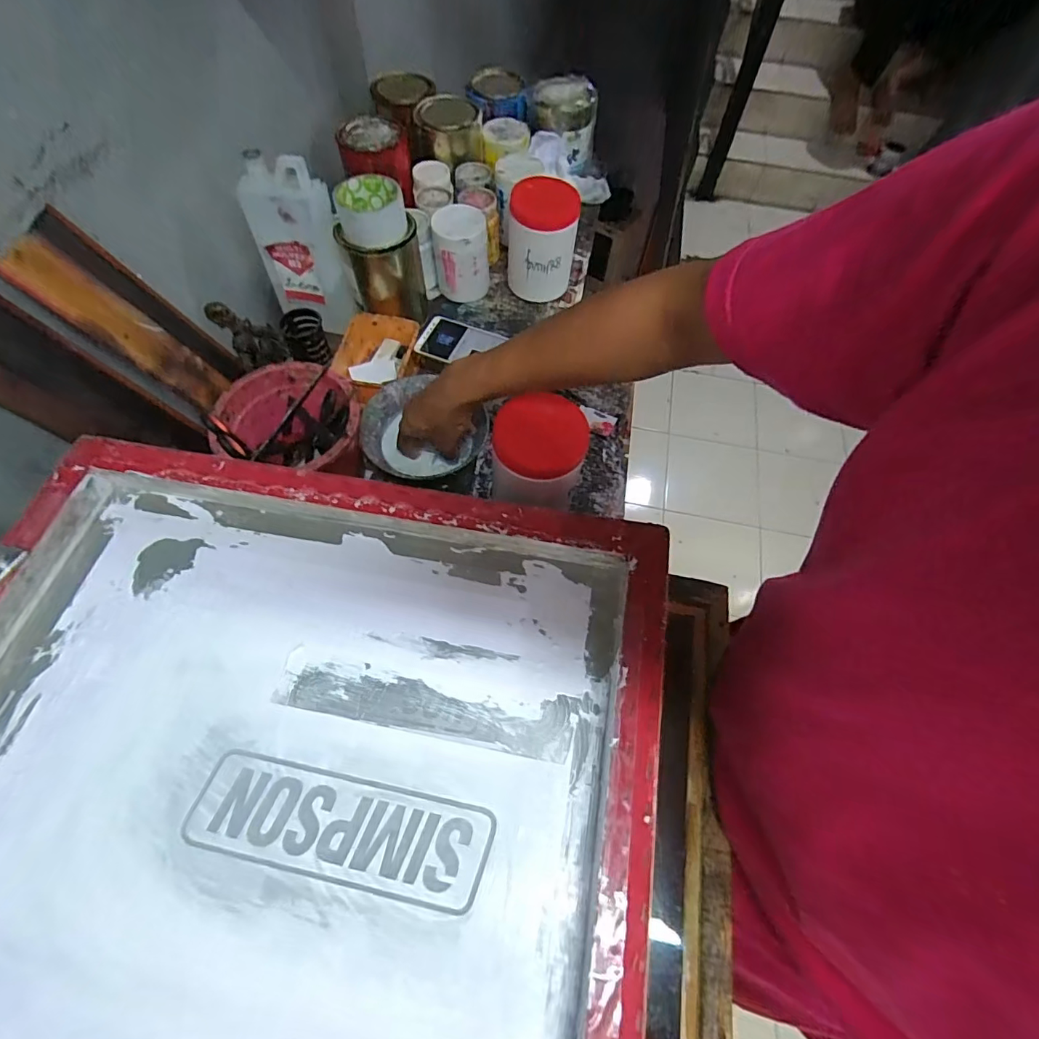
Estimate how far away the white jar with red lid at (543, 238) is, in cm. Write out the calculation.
Edge pixels: (546, 175), (541, 303)
True span ≈ 19.8 cm
Span in pixels = √((546 − 541)² + (303 − 175)²) = 128 px
Focal length ≈ 480 px
Distance from the camera = focal length × true span ÷ span in pixels = 480 × 19.8 ÷ 128 = 74.2 cm
